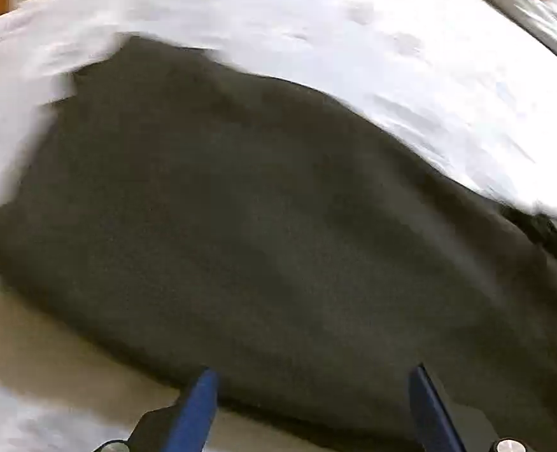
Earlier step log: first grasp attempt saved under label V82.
Prompt: Check if the spot at pixel (237, 157) is closer to camera than the spot at pixel (515, 209).
Response: Yes.

Prompt: Guess how far the dark pants at (286, 255) is from the lens. In centimeters, please.
Response: 16.8

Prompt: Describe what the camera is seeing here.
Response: A blurry close view of a large dark cloth item spread over a light patterned surface, with two gripper fingertips at the bottom.

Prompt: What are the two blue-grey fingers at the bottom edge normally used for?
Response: gripping and picking up objects

Prompt: Can you tell if the spot at pixel (257, 96) is more than 10 centimeters away from the camera?
Response: Yes.

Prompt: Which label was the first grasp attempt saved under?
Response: It was saved under V82.

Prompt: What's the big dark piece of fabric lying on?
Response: a pale, patterned surface

